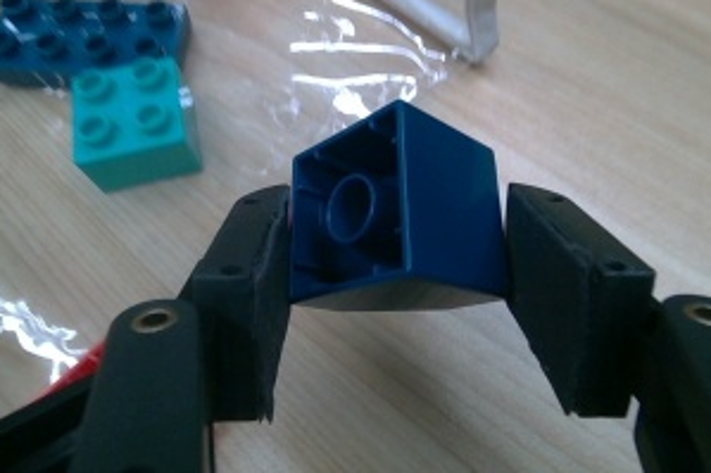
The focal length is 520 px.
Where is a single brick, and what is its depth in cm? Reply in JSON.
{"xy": [398, 215], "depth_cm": 8.9}
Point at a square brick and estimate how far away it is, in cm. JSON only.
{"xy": [134, 122], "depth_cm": 14.7}
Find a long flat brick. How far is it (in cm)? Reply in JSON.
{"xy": [82, 36], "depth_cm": 17.2}
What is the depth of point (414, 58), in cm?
18.3
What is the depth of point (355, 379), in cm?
13.5
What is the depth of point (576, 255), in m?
0.073
